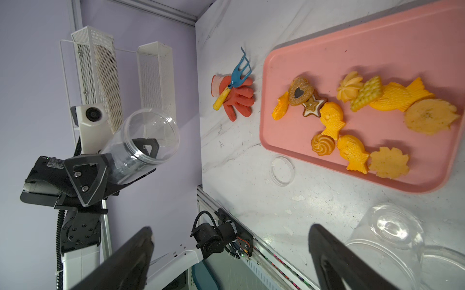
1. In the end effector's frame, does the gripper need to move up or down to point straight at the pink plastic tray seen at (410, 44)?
up
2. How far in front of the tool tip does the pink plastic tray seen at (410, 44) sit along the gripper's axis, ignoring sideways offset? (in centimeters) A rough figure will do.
about 18cm
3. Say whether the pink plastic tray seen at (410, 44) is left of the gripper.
nope
